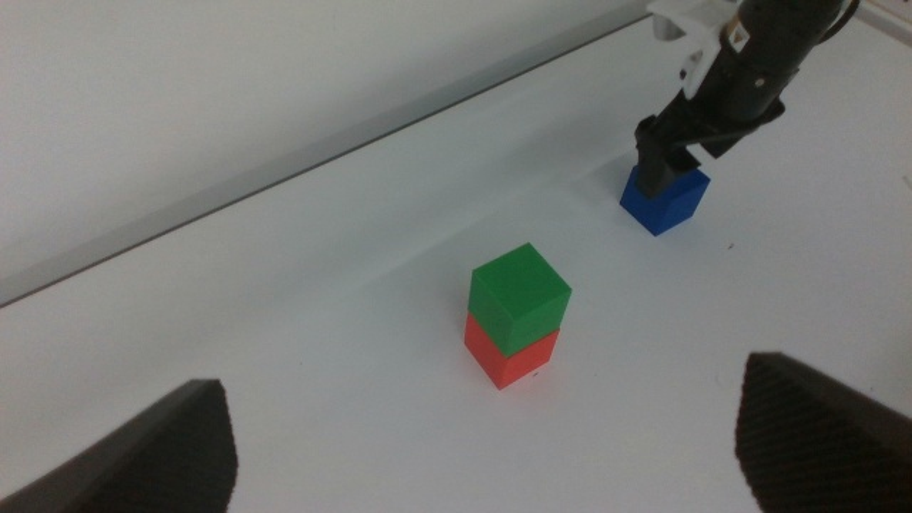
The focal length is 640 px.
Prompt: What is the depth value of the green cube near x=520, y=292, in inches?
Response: 16.8

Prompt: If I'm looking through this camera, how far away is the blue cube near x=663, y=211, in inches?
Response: 23.0

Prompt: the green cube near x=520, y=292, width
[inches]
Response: 2.6

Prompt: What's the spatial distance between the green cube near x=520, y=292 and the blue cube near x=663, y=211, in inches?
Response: 8.8

